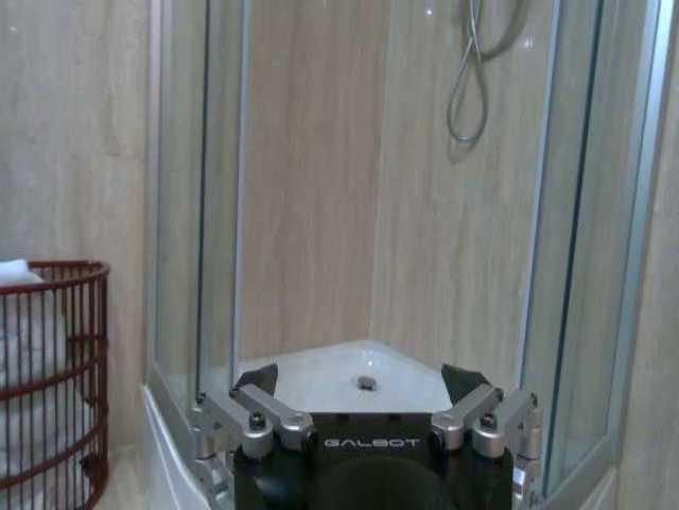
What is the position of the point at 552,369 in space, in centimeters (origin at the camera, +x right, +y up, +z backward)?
(35.6, -13.8, -58.8)

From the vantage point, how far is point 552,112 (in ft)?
1.781

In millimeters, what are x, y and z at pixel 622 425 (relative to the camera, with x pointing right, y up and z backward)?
(662, -293, -819)

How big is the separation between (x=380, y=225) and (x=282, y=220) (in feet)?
1.403

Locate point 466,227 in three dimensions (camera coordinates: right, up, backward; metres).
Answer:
(0.404, 0.083, -1.139)

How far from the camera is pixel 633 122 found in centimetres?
81.3

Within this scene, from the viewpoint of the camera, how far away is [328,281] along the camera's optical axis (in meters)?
1.324

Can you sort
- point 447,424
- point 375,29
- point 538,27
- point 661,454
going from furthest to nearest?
point 375,29 → point 538,27 → point 661,454 → point 447,424

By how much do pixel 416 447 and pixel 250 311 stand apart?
41.82 inches

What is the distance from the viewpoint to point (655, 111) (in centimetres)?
77.5

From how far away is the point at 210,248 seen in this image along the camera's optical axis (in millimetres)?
631

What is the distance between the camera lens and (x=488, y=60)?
1.086 meters

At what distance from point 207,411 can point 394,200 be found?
1.265 m

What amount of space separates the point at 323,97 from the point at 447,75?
0.436 meters

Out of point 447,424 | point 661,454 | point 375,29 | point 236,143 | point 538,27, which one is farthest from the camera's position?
point 375,29

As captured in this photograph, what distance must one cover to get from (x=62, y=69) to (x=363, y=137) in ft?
3.024

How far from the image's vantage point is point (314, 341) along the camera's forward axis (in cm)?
131.4

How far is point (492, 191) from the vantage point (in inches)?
42.27

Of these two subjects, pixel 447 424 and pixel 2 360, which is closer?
pixel 447 424

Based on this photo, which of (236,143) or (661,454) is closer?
(236,143)

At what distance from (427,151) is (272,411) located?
47.72 inches

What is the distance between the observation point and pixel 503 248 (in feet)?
3.441
